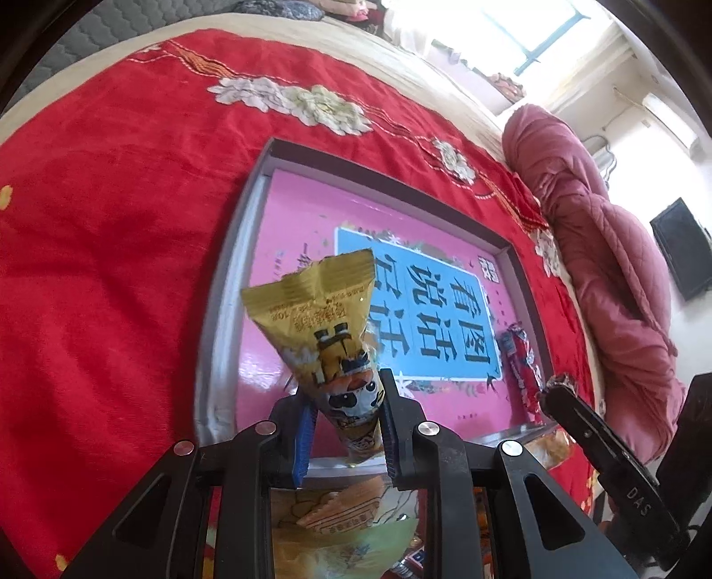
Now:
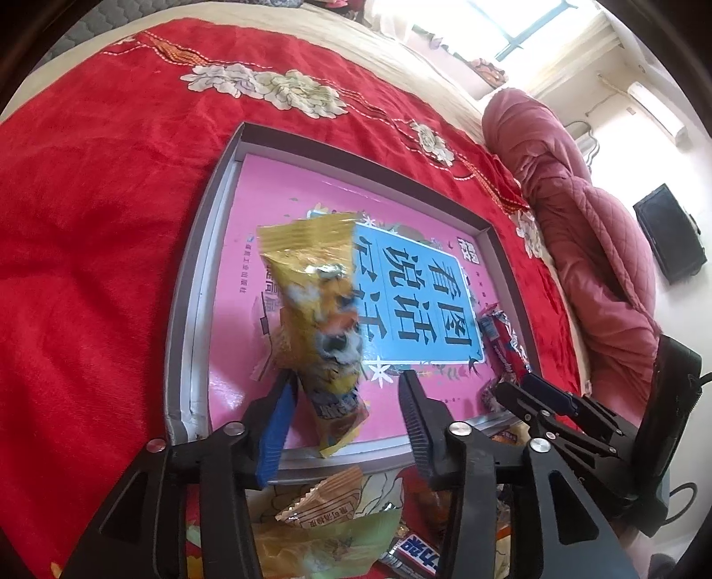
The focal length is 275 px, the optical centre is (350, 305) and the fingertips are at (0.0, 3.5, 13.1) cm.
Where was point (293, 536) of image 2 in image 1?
[312, 541]
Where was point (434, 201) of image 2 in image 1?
[457, 220]
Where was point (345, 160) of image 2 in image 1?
[371, 178]
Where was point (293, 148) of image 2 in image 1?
[320, 165]
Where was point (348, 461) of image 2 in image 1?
[371, 472]
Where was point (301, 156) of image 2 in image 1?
[329, 173]
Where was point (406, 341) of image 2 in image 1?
[427, 357]
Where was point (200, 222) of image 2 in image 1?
[232, 235]
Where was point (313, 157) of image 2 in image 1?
[341, 175]
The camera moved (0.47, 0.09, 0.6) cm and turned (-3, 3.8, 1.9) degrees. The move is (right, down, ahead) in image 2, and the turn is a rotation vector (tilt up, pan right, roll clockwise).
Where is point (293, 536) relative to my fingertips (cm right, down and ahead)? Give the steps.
In image 1: (312, 541)
Lens distortion: too large to triangulate
Depth by eye ≈ 8.2 cm
Right of the camera ≈ -2.4 cm
Down from the camera ≈ 9.5 cm
Offset = (right, down, depth) - fingertips = (-2.4, 9.5, 8.2) - (0.0, 3.5, 13.1) = (-2.4, 6.0, -4.9) cm
Between the fingers? no
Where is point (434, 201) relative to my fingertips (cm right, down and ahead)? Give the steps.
In image 1: (457, 220)
Lens distortion: small
Corrected for the turn = (457, 220) rotated by (3, -3.8, -1.9) degrees = (435, 203)
Disparity in y = 203 - 201 = 2 px, too small to triangulate
Depth by eye ≈ 26.8 cm
Right of the camera ≈ 8.9 cm
Down from the camera ≈ -11.0 cm
Offset = (right, down, depth) - fingertips = (8.9, -11.0, 26.8) - (0.0, 3.5, 13.1) = (8.9, -14.5, 13.7) cm
Between the fingers? no
